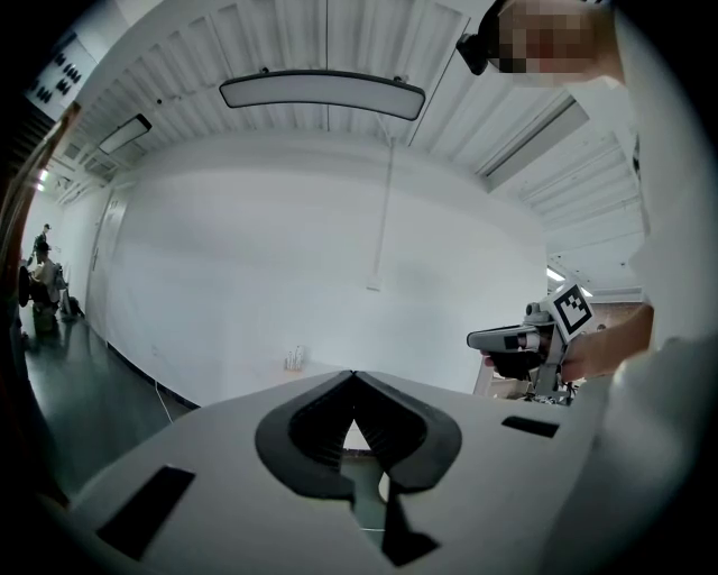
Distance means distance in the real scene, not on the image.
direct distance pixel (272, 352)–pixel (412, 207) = 1434 mm
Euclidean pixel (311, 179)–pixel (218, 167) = 924 mm
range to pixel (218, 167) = 1052 mm
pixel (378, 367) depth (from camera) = 1068 mm
